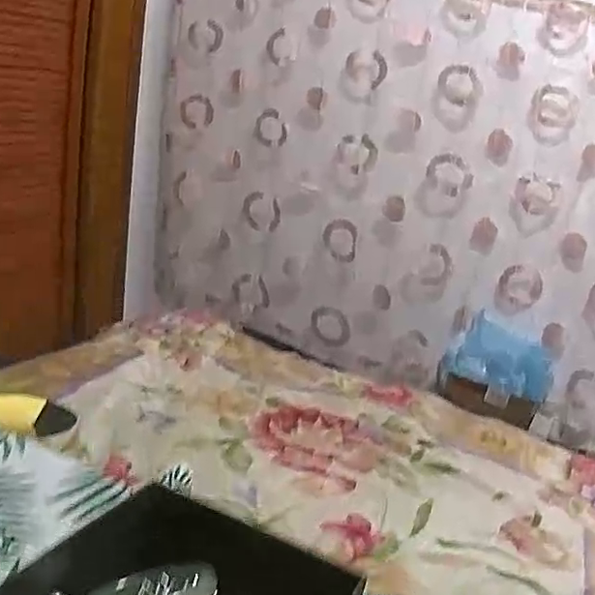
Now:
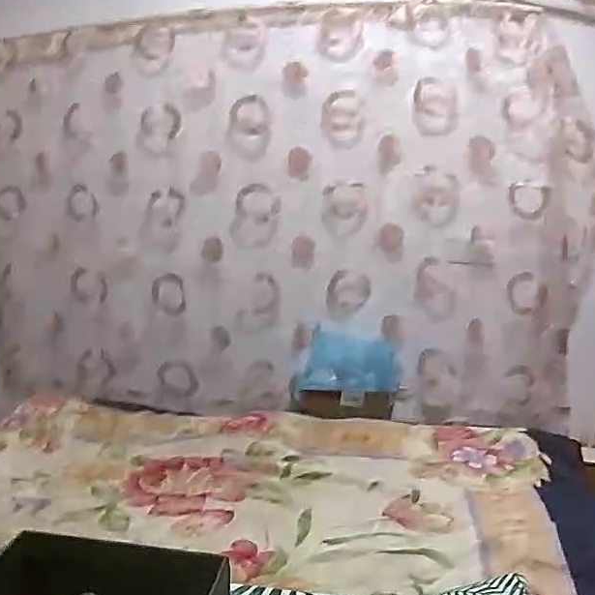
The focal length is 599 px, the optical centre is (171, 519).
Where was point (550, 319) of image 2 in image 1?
out of view
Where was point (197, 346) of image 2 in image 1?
[357, 300]
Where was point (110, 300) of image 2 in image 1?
[280, 231]
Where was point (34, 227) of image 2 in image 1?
[217, 141]
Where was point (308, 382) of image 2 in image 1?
[457, 367]
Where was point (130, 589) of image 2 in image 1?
[252, 576]
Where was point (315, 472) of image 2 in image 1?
[446, 465]
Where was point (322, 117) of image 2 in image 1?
[531, 107]
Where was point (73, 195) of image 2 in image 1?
[263, 119]
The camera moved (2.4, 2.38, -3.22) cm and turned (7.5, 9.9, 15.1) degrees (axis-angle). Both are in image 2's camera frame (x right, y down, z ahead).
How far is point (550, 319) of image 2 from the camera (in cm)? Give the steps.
Match in image 1: out of view, so can't triangulate
Depth by eye ≈ 164.9 cm
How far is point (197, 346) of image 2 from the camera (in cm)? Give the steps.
Match in image 1: (357, 300)
Lens distortion: too large to triangulate
Depth by eye ≈ 212.0 cm
